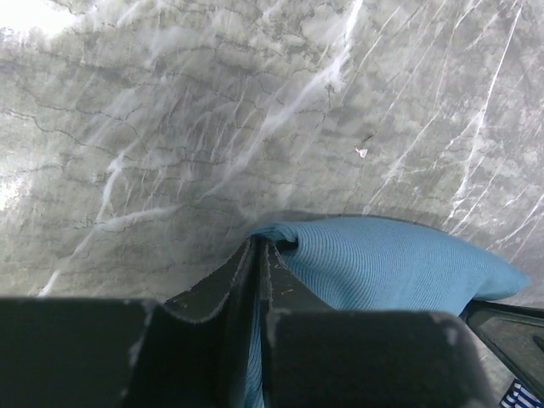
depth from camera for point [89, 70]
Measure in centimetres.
10.3
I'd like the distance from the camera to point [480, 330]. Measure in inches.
8.1
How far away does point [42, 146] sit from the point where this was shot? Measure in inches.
4.1
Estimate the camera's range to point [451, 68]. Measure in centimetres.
17.2
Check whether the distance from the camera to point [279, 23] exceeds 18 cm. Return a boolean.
false
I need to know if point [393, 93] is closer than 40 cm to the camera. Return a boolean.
true
